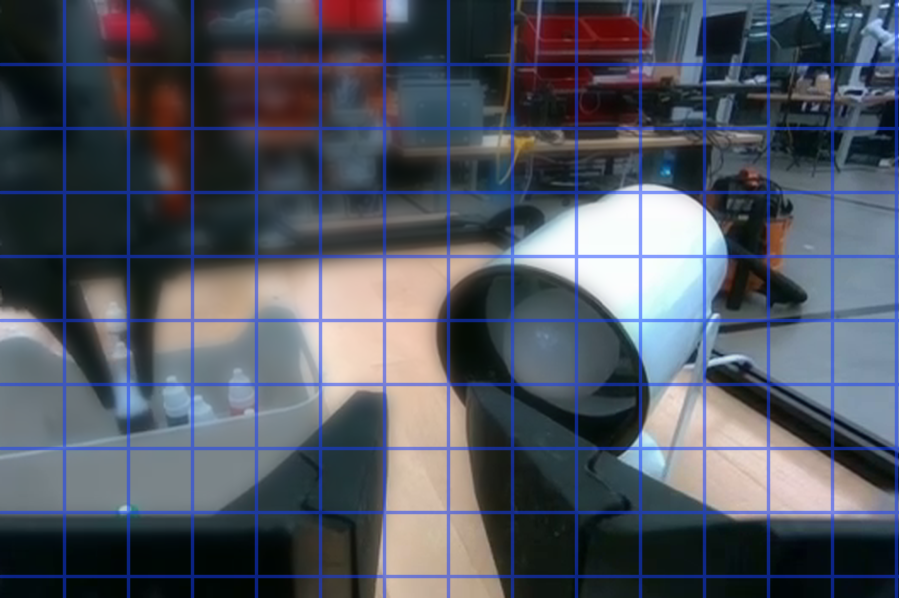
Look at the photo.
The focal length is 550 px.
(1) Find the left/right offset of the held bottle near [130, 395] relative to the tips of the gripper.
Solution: Left: 5.5 inches
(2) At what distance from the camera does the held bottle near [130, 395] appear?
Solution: About 11.5 inches
